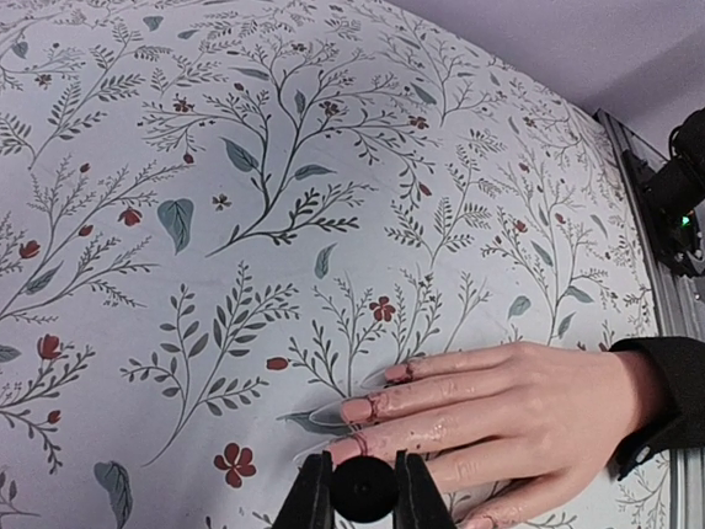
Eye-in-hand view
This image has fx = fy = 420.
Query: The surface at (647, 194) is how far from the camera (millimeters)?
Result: Roughly 396 mm from the viewpoint.
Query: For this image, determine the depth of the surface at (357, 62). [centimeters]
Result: It's roughly 34.8 cm from the lens.
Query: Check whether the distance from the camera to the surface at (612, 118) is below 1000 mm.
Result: yes
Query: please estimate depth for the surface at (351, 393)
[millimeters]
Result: Depth: 181 mm.
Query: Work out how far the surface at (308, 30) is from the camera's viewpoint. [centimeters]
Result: 35.8 cm.
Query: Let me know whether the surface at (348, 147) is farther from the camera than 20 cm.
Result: yes
